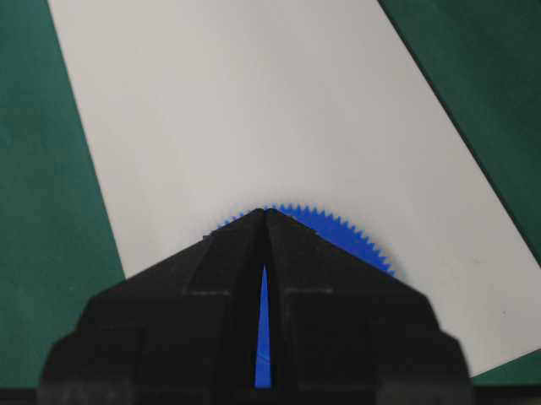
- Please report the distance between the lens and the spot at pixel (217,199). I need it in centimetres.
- About 34.5 centimetres
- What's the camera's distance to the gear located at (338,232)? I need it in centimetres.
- About 32.8 centimetres
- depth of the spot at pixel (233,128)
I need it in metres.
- About 0.367 metres
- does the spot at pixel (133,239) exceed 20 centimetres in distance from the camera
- Yep
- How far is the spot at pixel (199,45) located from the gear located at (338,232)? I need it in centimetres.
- About 17.4 centimetres
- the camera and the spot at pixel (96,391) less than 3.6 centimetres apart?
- Nope
